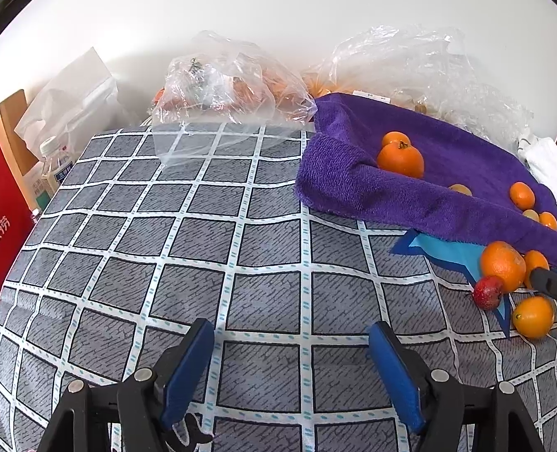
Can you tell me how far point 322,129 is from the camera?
0.225 m

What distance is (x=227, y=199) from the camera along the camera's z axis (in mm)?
182

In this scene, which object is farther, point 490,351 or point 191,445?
point 490,351

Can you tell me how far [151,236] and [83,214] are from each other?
79mm

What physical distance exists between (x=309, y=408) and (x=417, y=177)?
0.187 metres

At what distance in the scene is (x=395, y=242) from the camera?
0.160 meters

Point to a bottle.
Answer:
(54, 165)

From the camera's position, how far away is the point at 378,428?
77 mm

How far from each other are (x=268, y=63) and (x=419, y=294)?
0.337 meters

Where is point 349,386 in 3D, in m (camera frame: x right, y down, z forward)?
(0.031, 0.070, 0.093)

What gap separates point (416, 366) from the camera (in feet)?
0.214

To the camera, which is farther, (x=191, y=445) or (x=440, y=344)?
(x=440, y=344)

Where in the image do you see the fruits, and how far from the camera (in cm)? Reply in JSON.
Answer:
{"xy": [503, 266], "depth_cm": 12.0}

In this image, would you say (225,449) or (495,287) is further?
(495,287)

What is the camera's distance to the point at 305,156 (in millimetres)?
161

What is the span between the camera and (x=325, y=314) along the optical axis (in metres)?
0.119

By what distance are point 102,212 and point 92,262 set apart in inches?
2.10

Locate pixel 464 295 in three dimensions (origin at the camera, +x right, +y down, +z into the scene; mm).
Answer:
(124, 43, 133)

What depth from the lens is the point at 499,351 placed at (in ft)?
0.327
